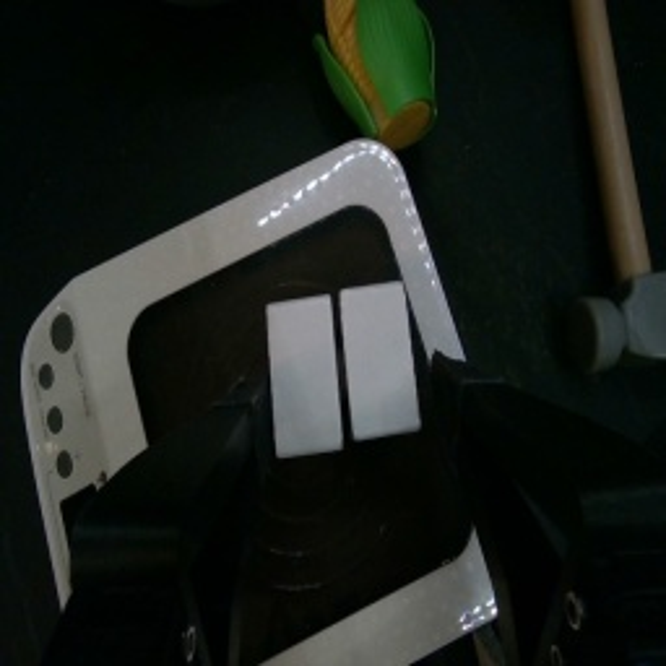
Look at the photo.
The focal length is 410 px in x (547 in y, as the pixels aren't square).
Work out how far the surface at (576,167) is from the camera's viewpoint. Report lengths in m. Round it.
about 0.19 m

The stove located at (235,290) or the surface at (45,113): which one is nearer the camera?
the stove located at (235,290)

closer one? the surface at (612,339) / the surface at (149,126)
the surface at (612,339)

Compute the norm of the vector from the surface at (576,167) to the stove located at (235,290). Report lengths in m. Round it.
about 0.16 m

need distance the surface at (149,126) to the surface at (45,113)
Report lengths in m. Round it.
about 0.05 m

Tell me the distance between the camera and the surface at (571,66). Report lengths in m. Round it.
about 0.20 m

Determine whether the surface at (521,308) is positioned at a distance of less than 0.13 m from the camera.
no

Less than 0.39 m from the camera: is that where the surface at (623,404) is?
yes

